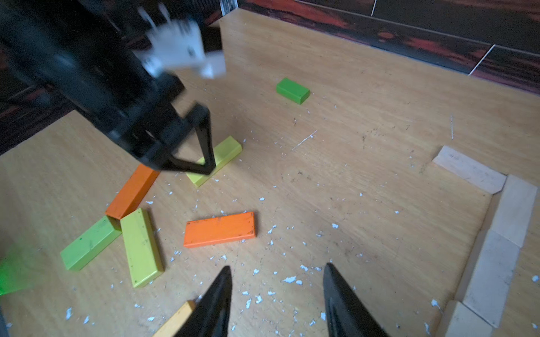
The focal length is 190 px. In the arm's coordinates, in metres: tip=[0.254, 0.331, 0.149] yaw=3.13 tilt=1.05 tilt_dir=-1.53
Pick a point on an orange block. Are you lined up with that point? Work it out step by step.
Orange block: at (219, 229)
Where the gripper would land if it went straight down: (283, 289)
Error right in the picture ~ -0.079 m
Error up in the picture ~ 0.059 m
Picture right, in the arm's axes = (cos(yaw), sin(yaw)) = (cos(3.13), sin(3.13)) = (-1.000, 0.012)
Picture up, in the arm's axes = (-sin(yaw), cos(yaw)) = (-0.012, -1.000)
Move = error right * picture right + error up * picture up = -0.079 * (-1.000, 0.012) + 0.059 * (-0.012, -1.000) = (0.078, -0.060) m
Goal = tip + move = (0.254, 0.331) + (0.078, -0.060) = (0.332, 0.271) m
Length of the move = sqrt(0.078**2 + (-0.060)**2) = 0.098 m
Lined up (within 0.02 m)? 0.098 >= 0.02, so no
